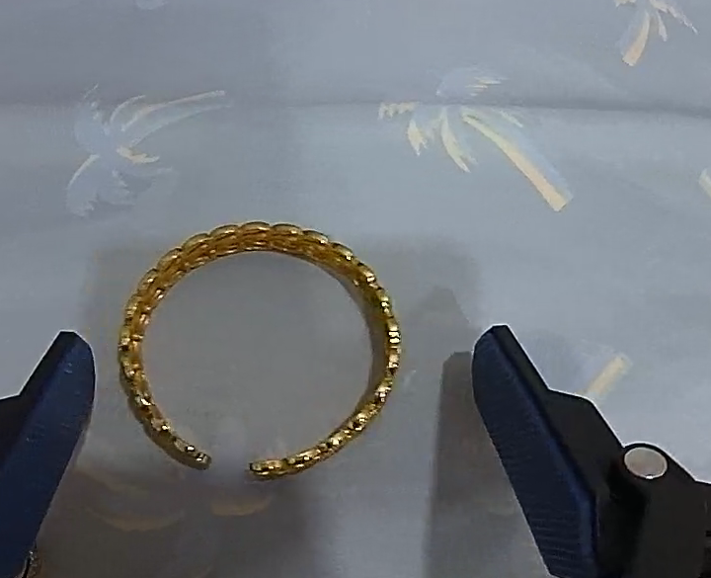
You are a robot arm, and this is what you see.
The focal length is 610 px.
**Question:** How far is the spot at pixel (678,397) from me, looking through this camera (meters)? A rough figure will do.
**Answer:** 0.13 m

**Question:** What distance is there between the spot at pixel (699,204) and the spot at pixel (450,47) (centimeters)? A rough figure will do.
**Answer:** 9 cm

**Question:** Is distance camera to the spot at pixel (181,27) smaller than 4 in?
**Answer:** no

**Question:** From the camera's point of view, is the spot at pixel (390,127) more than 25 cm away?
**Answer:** no

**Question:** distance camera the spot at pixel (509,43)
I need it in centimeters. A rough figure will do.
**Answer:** 17 cm

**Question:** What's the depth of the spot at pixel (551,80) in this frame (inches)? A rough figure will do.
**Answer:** 7 in

